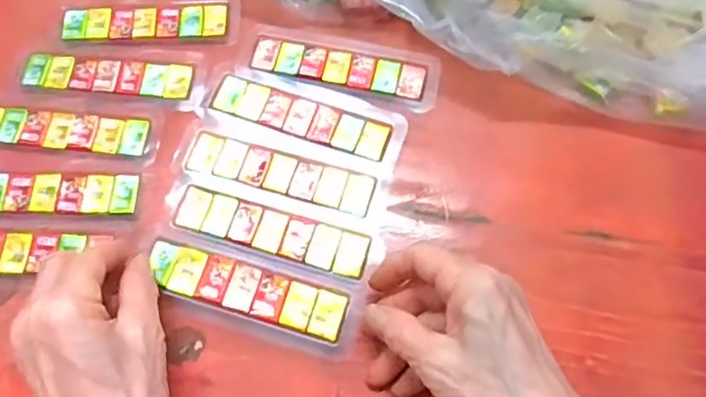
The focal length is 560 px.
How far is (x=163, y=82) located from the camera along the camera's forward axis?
0.380 meters

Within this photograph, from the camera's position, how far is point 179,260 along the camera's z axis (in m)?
0.326

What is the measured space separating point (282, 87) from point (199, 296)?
151 mm

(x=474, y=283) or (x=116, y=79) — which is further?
(x=116, y=79)

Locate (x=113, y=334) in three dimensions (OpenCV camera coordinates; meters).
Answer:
(-0.111, 0.063, 0.256)

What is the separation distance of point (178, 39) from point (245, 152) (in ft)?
0.344

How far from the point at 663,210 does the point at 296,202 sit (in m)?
0.231

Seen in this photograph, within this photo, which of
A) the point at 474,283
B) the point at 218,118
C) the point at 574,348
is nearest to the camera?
the point at 474,283

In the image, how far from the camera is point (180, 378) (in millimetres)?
322

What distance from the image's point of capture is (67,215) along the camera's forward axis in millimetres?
345

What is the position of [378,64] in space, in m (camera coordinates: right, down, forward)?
(0.017, -0.093, 0.388)

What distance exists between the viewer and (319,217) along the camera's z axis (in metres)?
0.349

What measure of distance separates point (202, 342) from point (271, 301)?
51mm

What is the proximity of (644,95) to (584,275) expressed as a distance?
0.120m

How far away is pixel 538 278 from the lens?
353 millimetres

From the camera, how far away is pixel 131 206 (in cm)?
35.0

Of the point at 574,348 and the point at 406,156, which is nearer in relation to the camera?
the point at 574,348

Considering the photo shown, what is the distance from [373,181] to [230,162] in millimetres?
93

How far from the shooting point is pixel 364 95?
380 millimetres

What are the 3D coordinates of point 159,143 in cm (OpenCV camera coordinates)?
(-12.7, -3.6, 36.3)

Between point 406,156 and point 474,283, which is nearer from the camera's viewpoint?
point 474,283

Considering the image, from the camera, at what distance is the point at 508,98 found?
38.3cm

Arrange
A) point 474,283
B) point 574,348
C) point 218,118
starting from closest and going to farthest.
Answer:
point 474,283, point 574,348, point 218,118
